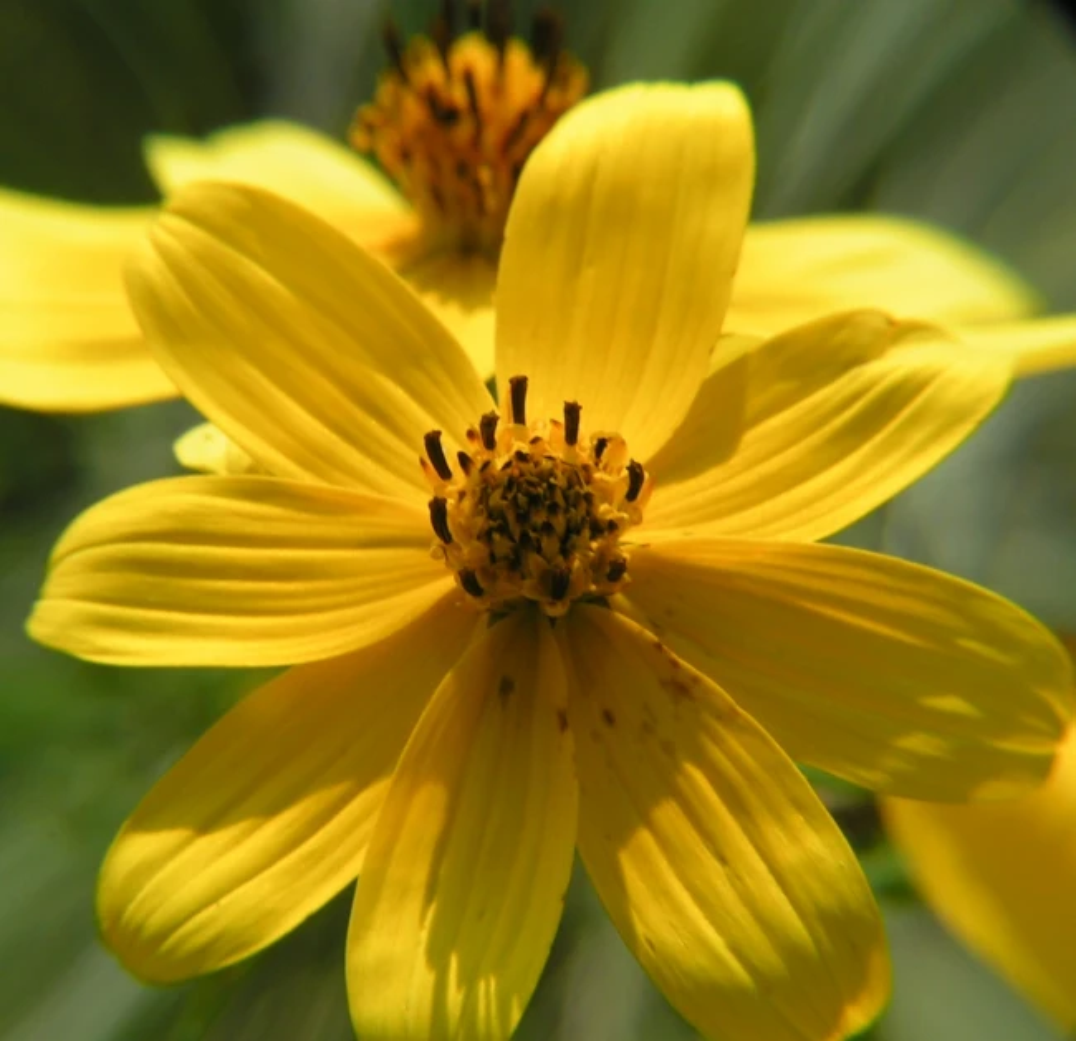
Looking through the camera, the flower disc floret at (x=535, y=508) is about 0.096 metres away.
Seen from the camera, the yellow petal at (x=866, y=662) lies at a depth of 0.091 metres.
The z-distance from the camera to the sunlit petal at (x=235, y=573) is 0.092 metres.
Seen from the camera, the surface at (x=901, y=457) lies at a depth of 0.093 metres.
The surface at (x=606, y=613) and the yellow petal at (x=866, y=662) are 0.013 metres apart.
Along the camera's viewing axis, the surface at (x=606, y=613) is 0.097 metres out.
